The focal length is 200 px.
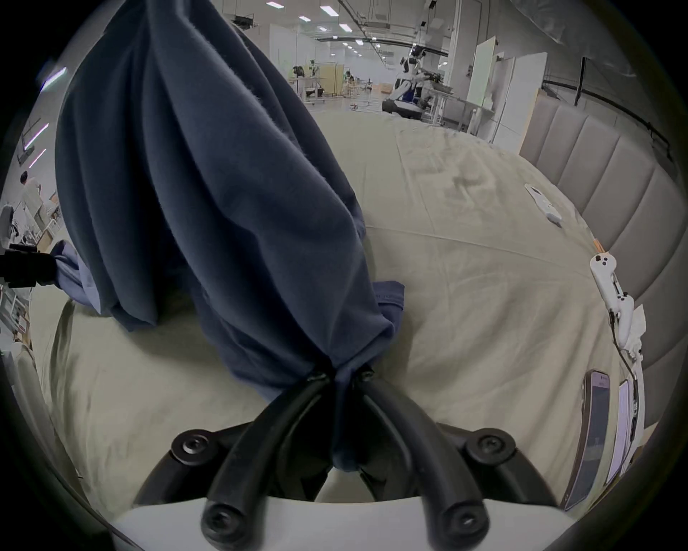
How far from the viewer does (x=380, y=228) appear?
0.612 feet

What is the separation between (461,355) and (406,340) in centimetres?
4.2

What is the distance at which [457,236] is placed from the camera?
0.188 meters

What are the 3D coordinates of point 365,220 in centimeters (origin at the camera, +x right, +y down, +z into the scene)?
(2.1, -5.3, 19.2)

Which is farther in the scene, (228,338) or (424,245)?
(424,245)

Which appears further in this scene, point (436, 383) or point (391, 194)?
point (391, 194)

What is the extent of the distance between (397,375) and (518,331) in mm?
116

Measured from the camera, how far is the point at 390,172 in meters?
0.264

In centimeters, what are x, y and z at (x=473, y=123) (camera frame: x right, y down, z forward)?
(240.7, -283.9, 258.8)

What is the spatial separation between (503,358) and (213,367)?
0.203m

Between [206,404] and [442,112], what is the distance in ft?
15.761

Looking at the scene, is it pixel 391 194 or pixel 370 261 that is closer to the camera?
pixel 370 261

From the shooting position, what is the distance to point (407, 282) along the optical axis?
0.497 feet

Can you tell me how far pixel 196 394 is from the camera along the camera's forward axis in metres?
0.091

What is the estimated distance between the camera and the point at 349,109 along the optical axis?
131.23 inches

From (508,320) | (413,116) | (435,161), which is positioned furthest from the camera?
(413,116)

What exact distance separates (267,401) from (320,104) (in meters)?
5.667

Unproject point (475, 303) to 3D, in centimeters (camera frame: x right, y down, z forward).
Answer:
(10.6, 2.2, 14.2)

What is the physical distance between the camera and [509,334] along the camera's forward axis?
0.124 metres

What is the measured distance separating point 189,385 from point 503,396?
21.2 cm

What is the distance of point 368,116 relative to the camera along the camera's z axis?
56.2cm

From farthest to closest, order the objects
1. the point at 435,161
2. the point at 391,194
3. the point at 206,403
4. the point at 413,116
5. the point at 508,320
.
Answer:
1. the point at 413,116
2. the point at 435,161
3. the point at 391,194
4. the point at 508,320
5. the point at 206,403

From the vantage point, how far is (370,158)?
29.3cm
